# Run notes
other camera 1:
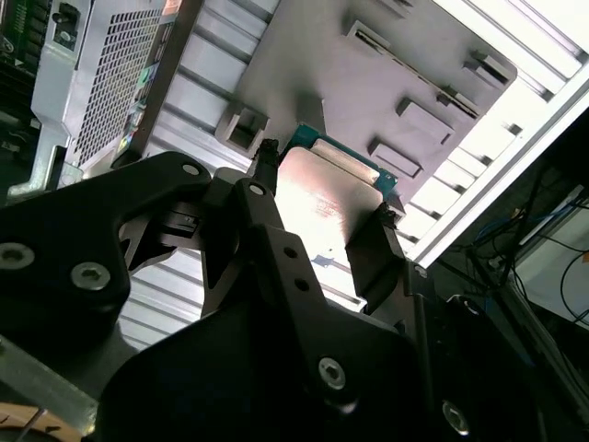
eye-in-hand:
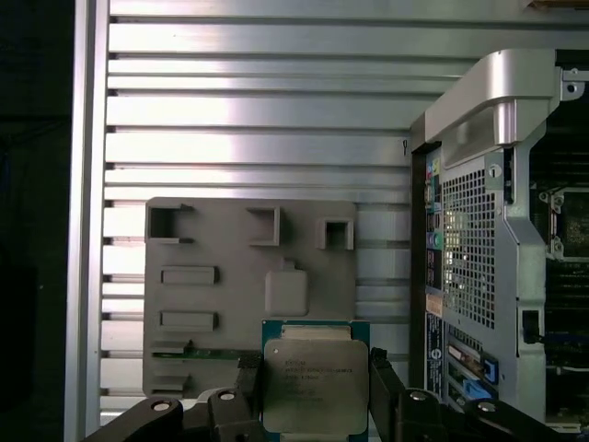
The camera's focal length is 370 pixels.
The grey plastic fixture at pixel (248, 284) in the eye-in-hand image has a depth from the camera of 37.9 centimeters.
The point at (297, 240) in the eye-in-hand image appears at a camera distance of 38.1 centimeters.
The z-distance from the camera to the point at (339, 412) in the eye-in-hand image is 14.7 centimeters.
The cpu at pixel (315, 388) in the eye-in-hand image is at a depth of 14.8 centimeters.
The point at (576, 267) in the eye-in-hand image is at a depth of 36.4 centimeters.
